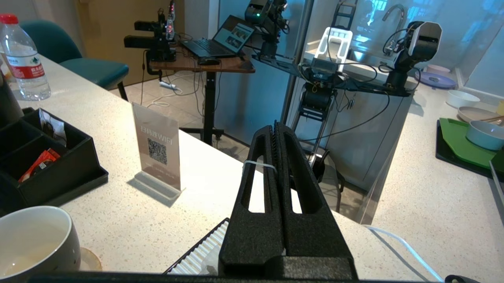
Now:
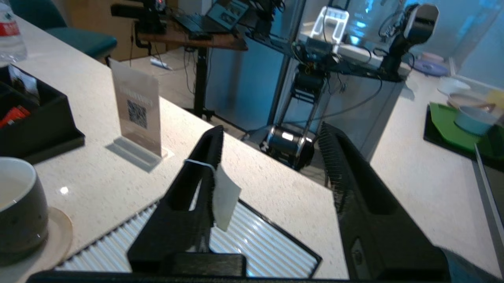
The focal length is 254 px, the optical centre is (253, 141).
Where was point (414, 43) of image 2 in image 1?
[419, 60]
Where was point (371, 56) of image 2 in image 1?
[376, 72]
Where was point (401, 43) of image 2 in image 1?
[406, 60]
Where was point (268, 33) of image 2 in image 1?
[274, 55]
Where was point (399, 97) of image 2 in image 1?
[408, 113]
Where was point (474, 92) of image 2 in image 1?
[485, 103]
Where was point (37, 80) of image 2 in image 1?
[64, 123]
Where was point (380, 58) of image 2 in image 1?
[386, 73]
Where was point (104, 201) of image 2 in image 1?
[129, 239]
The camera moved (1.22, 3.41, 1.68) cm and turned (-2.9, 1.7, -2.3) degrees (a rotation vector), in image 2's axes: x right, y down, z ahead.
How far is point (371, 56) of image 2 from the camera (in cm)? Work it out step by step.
In image 1: (376, 72)
Lens distortion: small
Without the rotation = (376, 72) rotated by (2.9, -1.7, 2.3) degrees = (371, 64)
Shift in y = 64 - 56 = 8 px, too small to triangulate
Depth by eye ~ 121.6 cm
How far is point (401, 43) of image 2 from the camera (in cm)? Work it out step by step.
In image 1: (406, 60)
Lens distortion: small
Without the rotation = (406, 60) rotated by (2.9, -1.7, 2.3) degrees = (402, 53)
Shift in y = 53 - 43 = 10 px
Pixels from centre = 53 - 141 = -88 px
Depth = (focal length * move down - pixels from centre * move ahead) / shift = (254 * 3.41 - (-88) * 1.68) / 10 = (866.14 - (-147.84)) / 10 = 1013.98 / 10 = 101.4 cm
